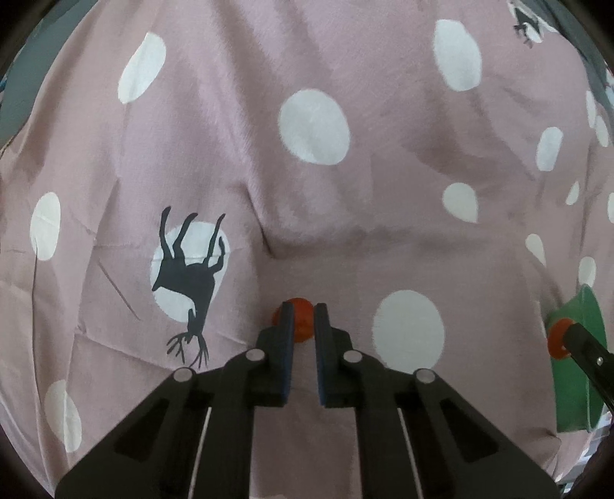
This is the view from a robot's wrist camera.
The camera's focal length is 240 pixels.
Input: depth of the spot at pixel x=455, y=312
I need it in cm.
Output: 17.9 cm
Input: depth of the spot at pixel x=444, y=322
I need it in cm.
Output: 17.3 cm
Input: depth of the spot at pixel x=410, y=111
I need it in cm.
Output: 17.9 cm
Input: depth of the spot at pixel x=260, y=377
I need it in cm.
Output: 7.2 cm
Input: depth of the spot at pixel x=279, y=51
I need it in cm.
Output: 13.7 cm
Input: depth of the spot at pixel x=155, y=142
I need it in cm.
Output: 13.8 cm
